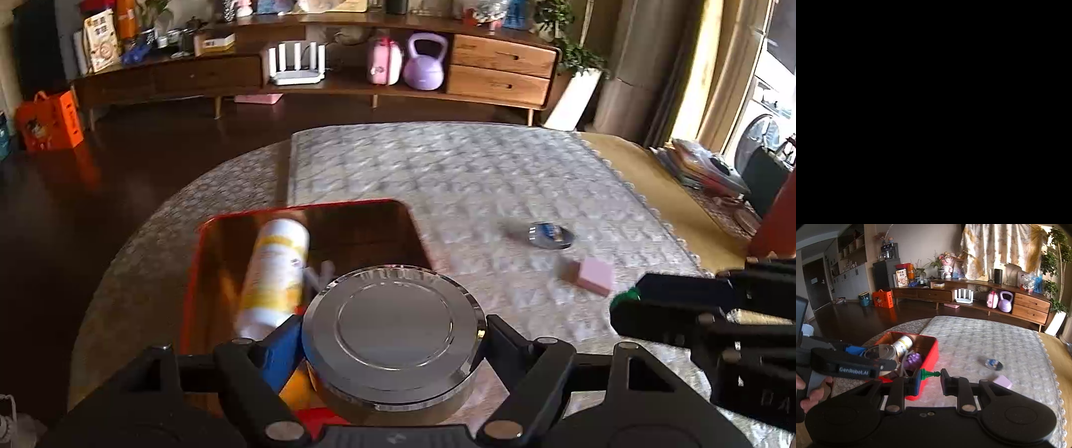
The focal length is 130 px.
Tell me the distance from the camera to the red box at pixel (932,352). In m, please. Tell me briefly.
Depth: 0.34 m.
Estimate the depth separation of the surface at (967,257) relative to the surface at (954,362). In m, please. Answer in a sentence.
It's 1.03 m deeper.
From the camera's point of view, is the surface at (999,270) more than 2.6 m away?
no
